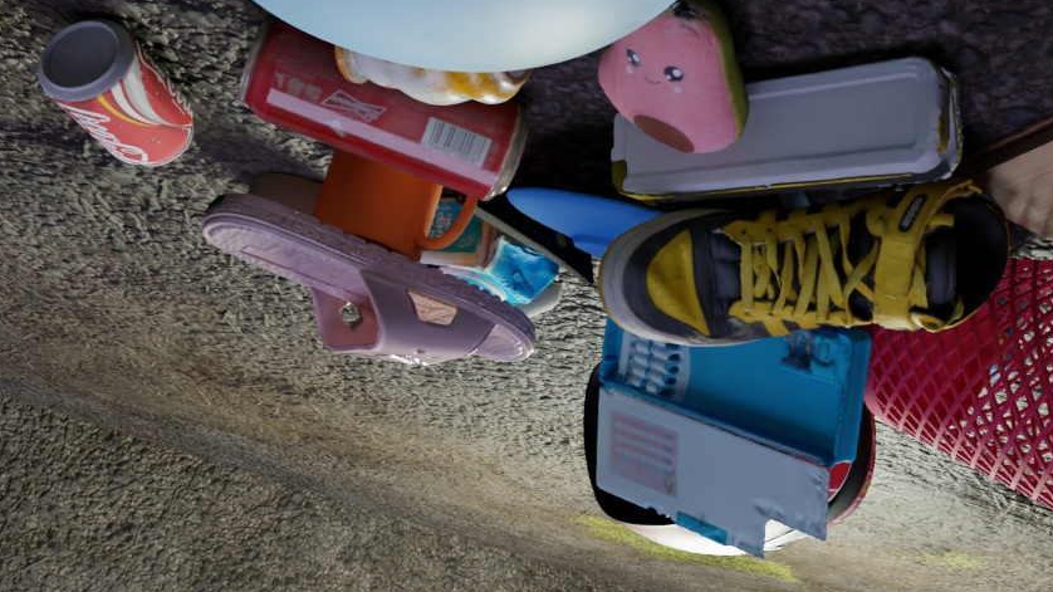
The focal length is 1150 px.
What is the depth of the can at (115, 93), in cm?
78.1
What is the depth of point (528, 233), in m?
0.862
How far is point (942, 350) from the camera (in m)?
0.900
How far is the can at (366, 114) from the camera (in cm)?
71.4
